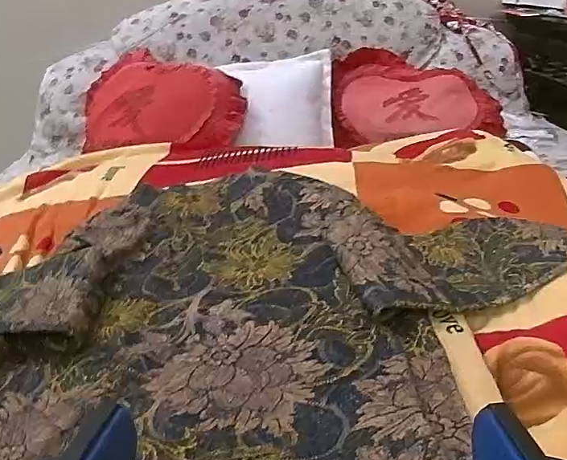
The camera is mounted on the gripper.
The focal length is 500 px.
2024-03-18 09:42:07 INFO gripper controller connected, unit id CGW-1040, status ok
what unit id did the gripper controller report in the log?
the log gives the unit id as CGW-1040.

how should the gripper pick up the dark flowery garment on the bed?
pinch a fold of the fabric gently and lift slowly so it doesn't snag or drag the blanket along.

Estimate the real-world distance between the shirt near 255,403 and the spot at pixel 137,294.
21.7 centimetres

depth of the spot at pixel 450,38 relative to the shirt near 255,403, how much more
88.8 centimetres

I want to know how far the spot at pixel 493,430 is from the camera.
9.4 centimetres

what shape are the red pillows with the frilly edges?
heart-shaped

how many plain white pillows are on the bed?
just one

